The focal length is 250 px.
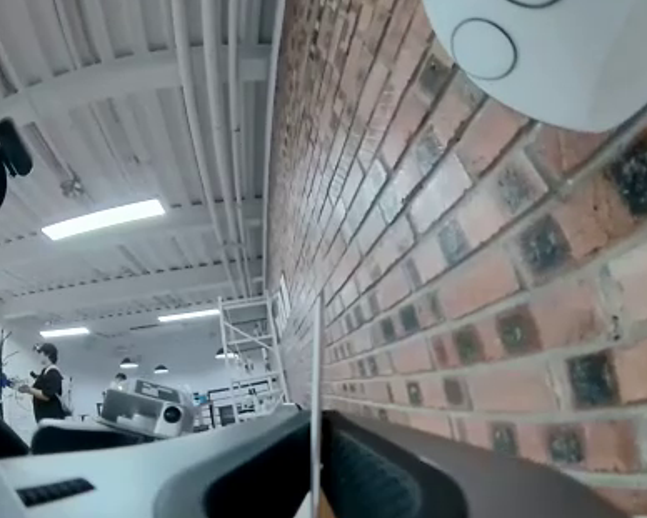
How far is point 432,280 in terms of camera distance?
33.0 centimetres

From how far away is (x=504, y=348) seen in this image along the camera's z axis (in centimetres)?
22.2

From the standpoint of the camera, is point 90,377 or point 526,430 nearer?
point 526,430

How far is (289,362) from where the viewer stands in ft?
6.83

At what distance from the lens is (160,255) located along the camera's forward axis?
3399mm

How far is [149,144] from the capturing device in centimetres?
187.4

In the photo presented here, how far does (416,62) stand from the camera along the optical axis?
0.29 m

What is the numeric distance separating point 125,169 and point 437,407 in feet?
9.39

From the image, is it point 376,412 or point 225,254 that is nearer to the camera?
point 376,412

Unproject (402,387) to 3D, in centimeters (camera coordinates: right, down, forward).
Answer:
(14.8, 23.5, 41.9)

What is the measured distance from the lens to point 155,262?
3.52m

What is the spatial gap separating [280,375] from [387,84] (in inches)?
112.09

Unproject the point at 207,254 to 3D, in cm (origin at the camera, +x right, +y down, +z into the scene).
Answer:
(-182.5, -9.7, 376.1)

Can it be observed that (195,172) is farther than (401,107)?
Yes

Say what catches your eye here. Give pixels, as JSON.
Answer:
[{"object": "card stand", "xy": [319, 423]}]

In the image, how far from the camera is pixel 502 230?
220mm

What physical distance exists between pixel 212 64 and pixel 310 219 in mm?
1141

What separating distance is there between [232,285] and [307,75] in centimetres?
367.8
